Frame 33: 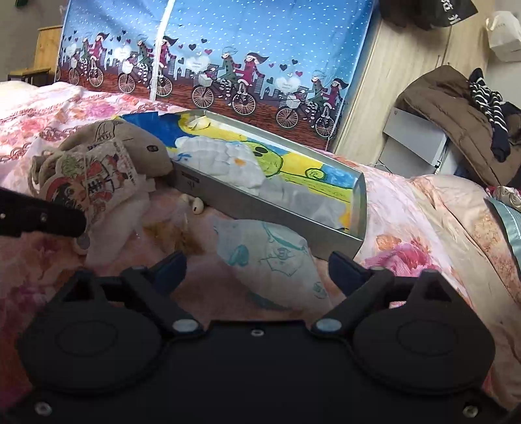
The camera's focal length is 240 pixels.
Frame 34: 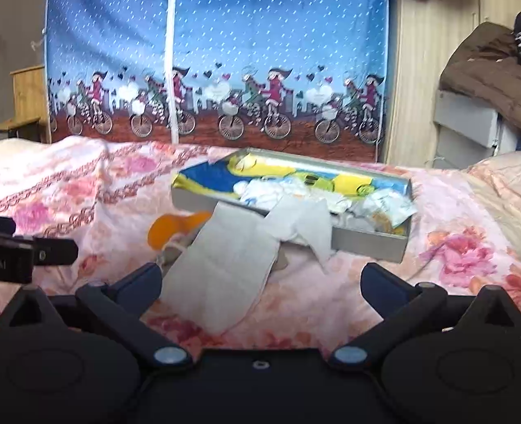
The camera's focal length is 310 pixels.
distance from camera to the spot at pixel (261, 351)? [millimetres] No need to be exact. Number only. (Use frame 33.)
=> 54
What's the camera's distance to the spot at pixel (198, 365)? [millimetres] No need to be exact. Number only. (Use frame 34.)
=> 61
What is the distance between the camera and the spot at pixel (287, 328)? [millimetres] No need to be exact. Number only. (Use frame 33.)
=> 64
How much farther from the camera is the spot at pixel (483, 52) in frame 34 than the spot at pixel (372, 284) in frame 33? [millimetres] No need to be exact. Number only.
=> 631
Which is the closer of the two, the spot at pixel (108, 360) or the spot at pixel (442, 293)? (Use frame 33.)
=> spot at pixel (108, 360)
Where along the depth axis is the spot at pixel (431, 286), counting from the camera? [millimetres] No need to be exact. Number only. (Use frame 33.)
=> 79
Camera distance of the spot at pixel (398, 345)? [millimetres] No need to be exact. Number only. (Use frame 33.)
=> 48
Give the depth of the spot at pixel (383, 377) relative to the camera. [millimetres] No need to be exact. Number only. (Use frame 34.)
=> 52
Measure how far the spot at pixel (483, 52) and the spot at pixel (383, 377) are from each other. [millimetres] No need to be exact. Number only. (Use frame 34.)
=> 1142
